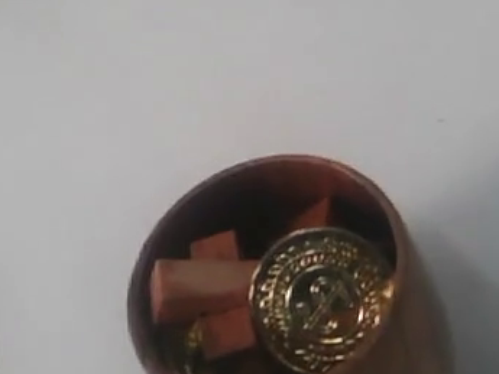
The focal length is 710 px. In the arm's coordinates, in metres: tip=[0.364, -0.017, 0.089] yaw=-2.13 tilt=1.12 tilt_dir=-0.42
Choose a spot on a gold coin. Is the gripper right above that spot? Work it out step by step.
Gold coin: at (321, 299)
Going straight down, the gripper lands at: (292, 372)
Offset right in the image ≈ 0.006 m
Offset up in the image ≈ 0.018 m
Image right, in the arm's axes = (cos(yaw), sin(yaw)) = (cos(-2.13), sin(-2.13)) = (-0.531, -0.848)
Image up, in the arm's axes = (-sin(yaw), cos(yaw)) = (0.848, -0.531)
Move = offset right × image right + offset up × image up = 0.006 × (-0.531, -0.848) + 0.018 × (0.848, -0.531) = (0.012, -0.015) m
New position = tip + move = (0.364, -0.017) + (0.012, -0.015) = (0.376, -0.032) m
Distance to move = √(0.012² + (-0.015)²) = 0.019 m
Lined up (within 0.02 m)? 0.019 < 0.02, so yes
